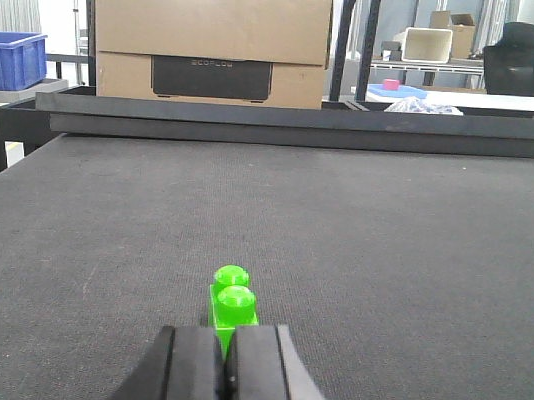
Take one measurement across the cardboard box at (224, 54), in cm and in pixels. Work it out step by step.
Real size ≈ 43.1 cm
Edge pixels: (97, 54), (327, 54)
Size in the image = 327 − 97 = 230 px
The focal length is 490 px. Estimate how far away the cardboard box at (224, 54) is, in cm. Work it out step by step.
Distance = focal length × real size ÷ size in the image = 490 × 43.1 ÷ 230 = 91.8 cm
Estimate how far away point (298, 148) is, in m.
1.021
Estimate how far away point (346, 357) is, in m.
0.372
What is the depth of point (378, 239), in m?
0.590
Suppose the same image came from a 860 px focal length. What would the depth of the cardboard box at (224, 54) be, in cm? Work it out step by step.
Distance = focal length × real size ÷ size in the image = 860 × 43.1 ÷ 230 = 161.2 cm
